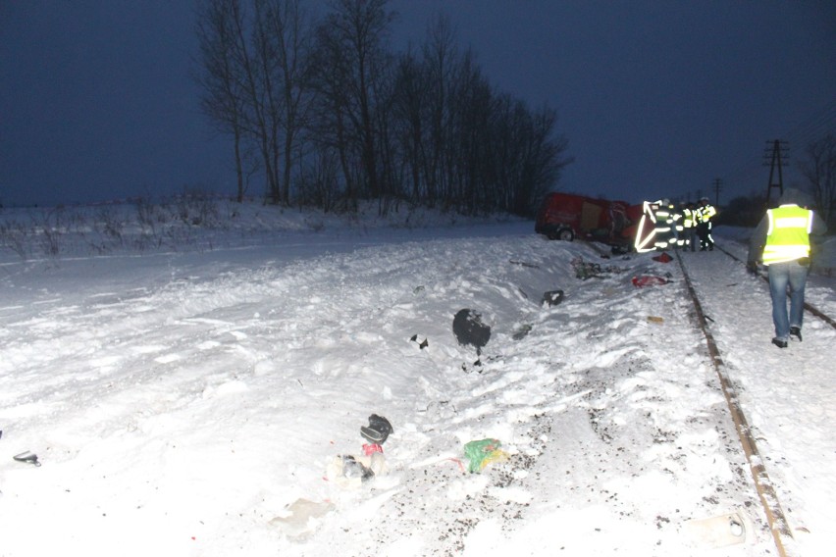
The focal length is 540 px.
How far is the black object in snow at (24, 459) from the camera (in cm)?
384.2
